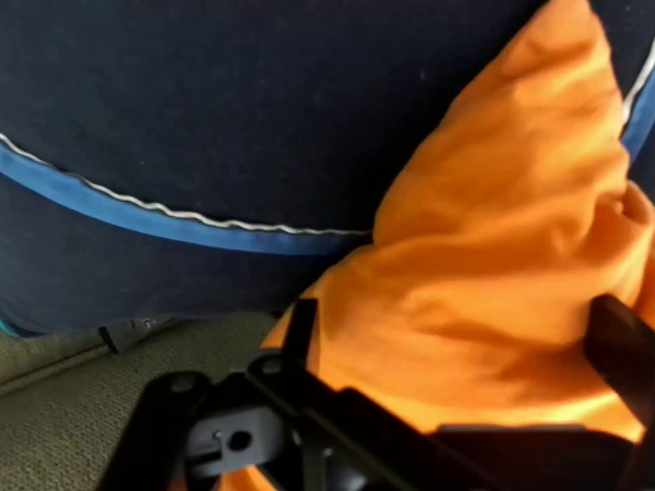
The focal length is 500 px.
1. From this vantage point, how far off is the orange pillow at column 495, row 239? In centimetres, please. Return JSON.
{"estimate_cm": 15.0}
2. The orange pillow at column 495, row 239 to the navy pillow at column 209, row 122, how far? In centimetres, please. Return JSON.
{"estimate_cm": 9.7}
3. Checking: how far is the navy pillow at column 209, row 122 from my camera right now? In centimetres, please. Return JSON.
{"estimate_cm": 16.2}
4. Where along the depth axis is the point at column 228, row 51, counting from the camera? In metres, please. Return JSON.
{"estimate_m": 0.145}
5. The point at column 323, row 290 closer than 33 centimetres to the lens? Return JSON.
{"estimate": true}
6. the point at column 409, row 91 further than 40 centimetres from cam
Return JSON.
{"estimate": false}
